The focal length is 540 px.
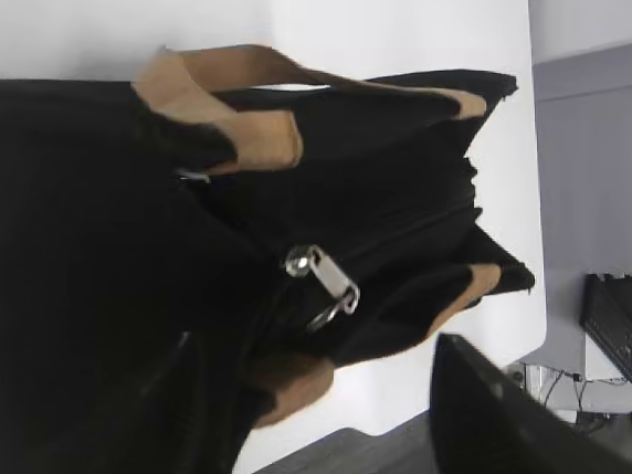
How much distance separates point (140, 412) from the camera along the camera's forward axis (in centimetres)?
8.4

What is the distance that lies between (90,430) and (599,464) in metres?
0.070

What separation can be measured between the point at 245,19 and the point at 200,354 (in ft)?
0.644

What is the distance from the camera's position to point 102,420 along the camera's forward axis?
8.2cm

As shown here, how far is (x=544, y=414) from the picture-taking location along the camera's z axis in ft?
0.281

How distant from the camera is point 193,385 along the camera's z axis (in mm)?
108

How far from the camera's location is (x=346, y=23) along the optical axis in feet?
1.002

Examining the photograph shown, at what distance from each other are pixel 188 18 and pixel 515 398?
0.700 feet

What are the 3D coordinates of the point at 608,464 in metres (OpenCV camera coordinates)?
(0.038, 0.030, 0.073)

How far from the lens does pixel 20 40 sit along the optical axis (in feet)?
0.643

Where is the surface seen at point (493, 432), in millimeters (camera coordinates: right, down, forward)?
(27, 30, 85)

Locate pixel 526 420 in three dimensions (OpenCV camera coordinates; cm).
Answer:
(3.2, 2.8, 8.4)

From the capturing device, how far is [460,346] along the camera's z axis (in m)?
0.109

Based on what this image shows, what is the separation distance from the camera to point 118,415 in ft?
0.272

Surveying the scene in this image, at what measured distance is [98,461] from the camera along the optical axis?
0.071 meters

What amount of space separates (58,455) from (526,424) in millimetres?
66

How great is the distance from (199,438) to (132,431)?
3.9 cm
